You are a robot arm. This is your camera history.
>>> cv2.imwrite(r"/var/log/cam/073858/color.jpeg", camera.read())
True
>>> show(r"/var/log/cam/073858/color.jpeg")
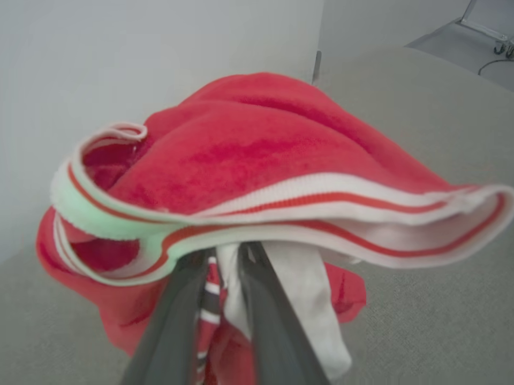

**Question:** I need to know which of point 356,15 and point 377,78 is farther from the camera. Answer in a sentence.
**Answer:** Point 356,15 is farther.

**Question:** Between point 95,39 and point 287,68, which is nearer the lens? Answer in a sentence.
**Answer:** It looks like point 95,39 is nearer.

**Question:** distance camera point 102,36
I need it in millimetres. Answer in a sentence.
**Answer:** It's 338 mm away.

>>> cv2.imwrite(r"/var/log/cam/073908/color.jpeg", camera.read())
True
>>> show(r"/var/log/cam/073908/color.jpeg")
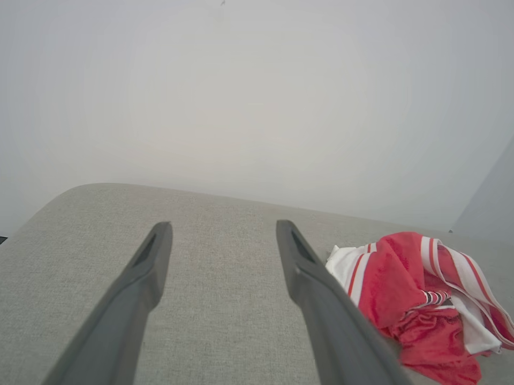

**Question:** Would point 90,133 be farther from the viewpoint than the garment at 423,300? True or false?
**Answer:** true

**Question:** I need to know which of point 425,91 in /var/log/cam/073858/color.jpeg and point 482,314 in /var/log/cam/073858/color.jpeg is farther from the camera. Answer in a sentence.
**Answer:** Point 425,91 in /var/log/cam/073858/color.jpeg is farther.

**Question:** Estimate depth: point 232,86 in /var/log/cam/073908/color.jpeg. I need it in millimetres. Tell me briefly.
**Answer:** 554 mm or so.

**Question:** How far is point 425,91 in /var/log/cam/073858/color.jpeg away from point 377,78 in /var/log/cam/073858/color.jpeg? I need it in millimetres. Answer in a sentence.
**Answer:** They're about 86 mm apart.

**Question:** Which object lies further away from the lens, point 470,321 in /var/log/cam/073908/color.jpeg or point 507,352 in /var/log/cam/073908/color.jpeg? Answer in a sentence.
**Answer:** Point 507,352 in /var/log/cam/073908/color.jpeg is the more distant one.

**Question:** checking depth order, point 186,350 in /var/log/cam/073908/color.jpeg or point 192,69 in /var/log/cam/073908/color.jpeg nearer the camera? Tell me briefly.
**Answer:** Point 186,350 in /var/log/cam/073908/color.jpeg.

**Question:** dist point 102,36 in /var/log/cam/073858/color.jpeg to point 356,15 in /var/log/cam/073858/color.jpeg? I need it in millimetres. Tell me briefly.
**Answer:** About 676 mm.

